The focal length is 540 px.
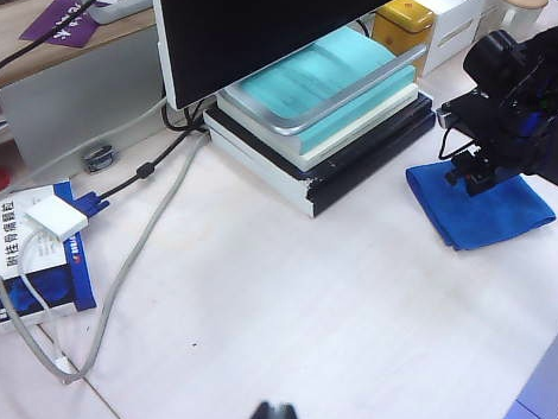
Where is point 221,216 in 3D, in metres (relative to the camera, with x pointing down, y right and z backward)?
(0.009, -0.076, -0.725)

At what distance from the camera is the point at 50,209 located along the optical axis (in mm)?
678

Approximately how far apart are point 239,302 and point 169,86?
0.839 ft

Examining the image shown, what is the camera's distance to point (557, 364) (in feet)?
5.052

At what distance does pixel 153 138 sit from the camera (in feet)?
2.692

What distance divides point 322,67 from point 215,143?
195mm

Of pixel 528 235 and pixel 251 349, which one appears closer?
pixel 251 349

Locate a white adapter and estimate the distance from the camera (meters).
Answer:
(56, 220), 0.667 meters

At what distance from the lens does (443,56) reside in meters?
0.957

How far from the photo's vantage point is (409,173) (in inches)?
30.30

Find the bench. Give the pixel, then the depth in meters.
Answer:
(330,312), 0.630 meters

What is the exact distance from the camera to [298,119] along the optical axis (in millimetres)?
698

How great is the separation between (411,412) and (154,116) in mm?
533

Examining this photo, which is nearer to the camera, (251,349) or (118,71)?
(251,349)

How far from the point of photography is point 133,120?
2.546 ft

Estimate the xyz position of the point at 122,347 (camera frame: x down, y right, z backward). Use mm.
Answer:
(147, -166, -601)

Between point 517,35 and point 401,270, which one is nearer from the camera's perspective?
point 401,270

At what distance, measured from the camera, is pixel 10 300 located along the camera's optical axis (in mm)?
603

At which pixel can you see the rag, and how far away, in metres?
(482, 205), 0.737 metres

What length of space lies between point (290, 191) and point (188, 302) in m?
0.199
